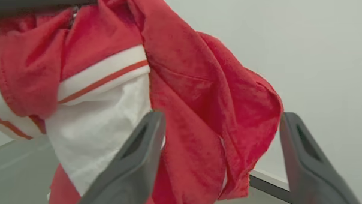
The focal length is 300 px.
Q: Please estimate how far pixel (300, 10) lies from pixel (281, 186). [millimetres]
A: 474 millimetres
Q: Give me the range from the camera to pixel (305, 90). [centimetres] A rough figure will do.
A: 67 centimetres
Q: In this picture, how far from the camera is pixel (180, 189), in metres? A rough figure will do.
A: 0.19 metres
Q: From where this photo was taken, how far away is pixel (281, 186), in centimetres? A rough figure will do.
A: 79 centimetres
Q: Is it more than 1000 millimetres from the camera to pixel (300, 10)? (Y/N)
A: N
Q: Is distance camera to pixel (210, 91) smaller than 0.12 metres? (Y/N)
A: N
